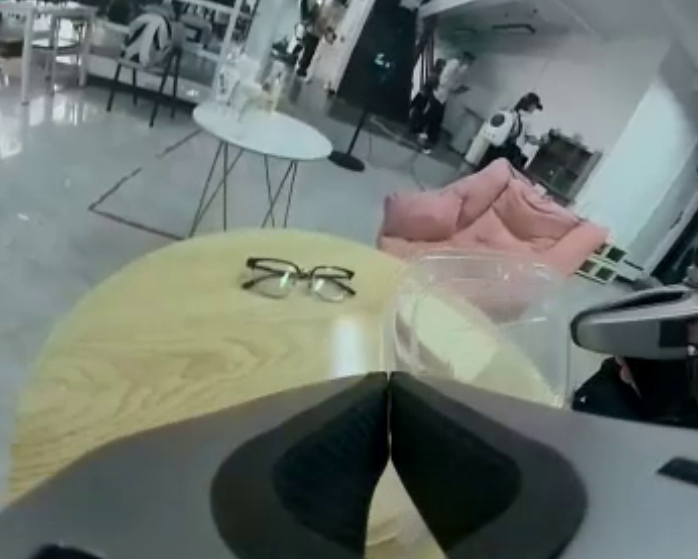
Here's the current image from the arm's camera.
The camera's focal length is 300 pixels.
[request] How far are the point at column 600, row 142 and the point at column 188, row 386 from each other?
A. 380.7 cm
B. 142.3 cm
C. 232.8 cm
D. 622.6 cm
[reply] A
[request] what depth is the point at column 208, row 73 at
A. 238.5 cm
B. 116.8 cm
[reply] A
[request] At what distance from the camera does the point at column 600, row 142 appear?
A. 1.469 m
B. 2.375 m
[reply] B
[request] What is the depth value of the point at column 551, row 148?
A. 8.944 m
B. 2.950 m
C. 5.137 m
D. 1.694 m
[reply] B
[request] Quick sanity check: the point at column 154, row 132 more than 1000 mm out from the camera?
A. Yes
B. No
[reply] A
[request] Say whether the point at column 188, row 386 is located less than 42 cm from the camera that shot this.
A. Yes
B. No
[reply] A
